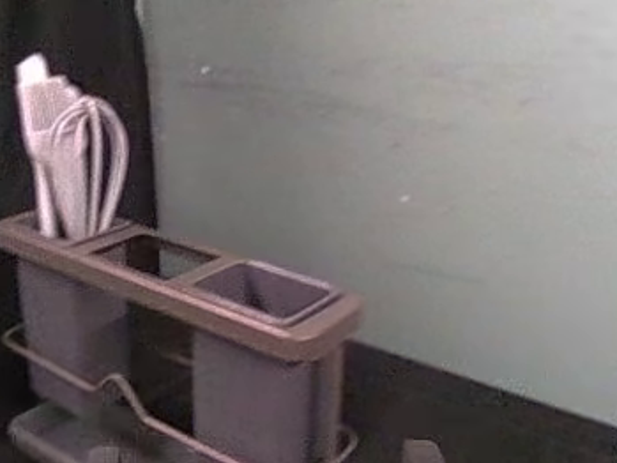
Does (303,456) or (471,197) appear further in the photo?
(471,197)

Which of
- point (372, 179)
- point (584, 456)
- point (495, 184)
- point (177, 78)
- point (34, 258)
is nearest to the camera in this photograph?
point (34, 258)

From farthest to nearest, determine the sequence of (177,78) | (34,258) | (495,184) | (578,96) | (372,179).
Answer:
(177,78)
(372,179)
(495,184)
(578,96)
(34,258)

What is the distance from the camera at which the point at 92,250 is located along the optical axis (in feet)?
1.254

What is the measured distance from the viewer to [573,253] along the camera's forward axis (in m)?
0.826

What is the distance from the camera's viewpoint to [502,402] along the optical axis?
56.1 centimetres

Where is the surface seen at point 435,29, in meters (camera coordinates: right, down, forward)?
(0.146, -0.236, 0.826)

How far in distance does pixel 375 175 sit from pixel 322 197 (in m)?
0.088

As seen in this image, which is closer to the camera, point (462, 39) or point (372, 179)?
point (462, 39)

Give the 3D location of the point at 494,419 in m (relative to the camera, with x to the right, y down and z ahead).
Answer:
(0.134, 0.138, 0.537)

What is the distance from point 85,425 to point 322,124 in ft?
1.860

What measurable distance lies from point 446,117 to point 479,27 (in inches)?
4.30

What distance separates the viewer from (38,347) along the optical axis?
17.13 inches

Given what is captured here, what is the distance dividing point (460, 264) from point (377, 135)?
19.2cm

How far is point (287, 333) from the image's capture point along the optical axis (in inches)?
12.09

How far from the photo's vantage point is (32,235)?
40.0cm

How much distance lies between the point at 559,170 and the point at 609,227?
3.12 inches

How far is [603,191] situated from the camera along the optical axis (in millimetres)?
791

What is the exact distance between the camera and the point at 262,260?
1058mm

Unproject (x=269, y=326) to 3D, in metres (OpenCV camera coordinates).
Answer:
(-0.018, 0.042, 0.313)

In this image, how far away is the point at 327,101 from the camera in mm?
925

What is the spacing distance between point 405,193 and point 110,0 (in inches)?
20.46

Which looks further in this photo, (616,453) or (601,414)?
(601,414)
